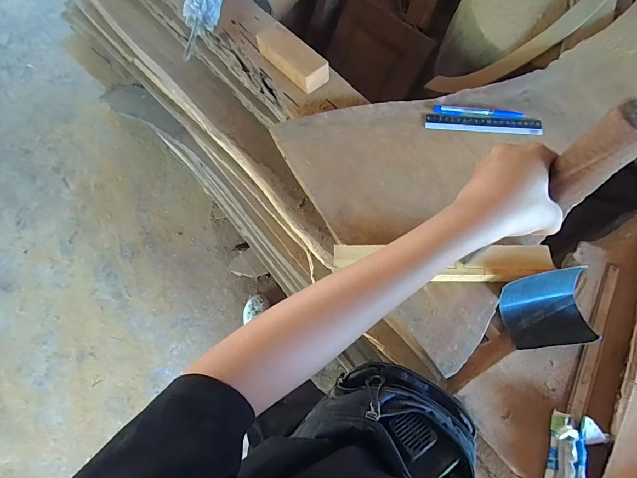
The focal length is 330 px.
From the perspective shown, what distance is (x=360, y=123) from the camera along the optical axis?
0.564 metres

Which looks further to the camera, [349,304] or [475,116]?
[475,116]

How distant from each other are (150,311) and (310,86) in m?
1.113

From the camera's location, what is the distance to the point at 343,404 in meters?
0.366

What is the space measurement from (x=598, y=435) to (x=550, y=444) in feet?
0.167

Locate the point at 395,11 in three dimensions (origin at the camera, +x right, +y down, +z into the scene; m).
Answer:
(0.230, -0.678, 0.976)

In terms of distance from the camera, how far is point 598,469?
36.7cm

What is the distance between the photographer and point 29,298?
134.0 cm

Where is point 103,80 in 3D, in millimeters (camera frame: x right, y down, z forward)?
(-889, -655, 1355)

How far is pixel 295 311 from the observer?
0.218m

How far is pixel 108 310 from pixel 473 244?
57.68 inches

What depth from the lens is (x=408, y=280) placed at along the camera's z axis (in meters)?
0.219

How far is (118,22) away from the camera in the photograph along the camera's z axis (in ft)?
2.948

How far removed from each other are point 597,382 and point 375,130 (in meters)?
0.465

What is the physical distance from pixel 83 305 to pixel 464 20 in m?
1.577

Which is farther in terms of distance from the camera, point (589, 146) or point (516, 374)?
point (516, 374)

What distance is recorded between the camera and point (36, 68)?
5.937 ft

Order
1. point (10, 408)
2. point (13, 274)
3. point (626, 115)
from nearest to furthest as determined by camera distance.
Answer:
point (626, 115), point (10, 408), point (13, 274)

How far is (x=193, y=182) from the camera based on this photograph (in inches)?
57.76

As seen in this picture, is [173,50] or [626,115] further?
[173,50]

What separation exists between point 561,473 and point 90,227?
1670mm

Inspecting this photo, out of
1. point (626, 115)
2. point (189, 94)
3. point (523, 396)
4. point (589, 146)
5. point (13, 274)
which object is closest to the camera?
point (626, 115)

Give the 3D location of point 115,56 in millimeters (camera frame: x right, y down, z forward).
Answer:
(-713, -641, 1151)
